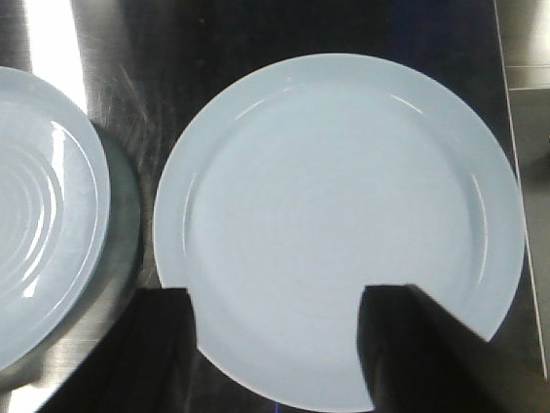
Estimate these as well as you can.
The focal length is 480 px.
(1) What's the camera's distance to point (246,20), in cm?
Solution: Looks like 30.6cm.
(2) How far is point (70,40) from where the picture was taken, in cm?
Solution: That's 31.5cm.
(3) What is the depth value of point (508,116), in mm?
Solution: About 272mm.
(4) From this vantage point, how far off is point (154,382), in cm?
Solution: The camera is 7.8cm from point (154,382).
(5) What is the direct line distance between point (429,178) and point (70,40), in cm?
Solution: I'd say 24.4cm.
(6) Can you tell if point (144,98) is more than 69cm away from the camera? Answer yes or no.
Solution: No.
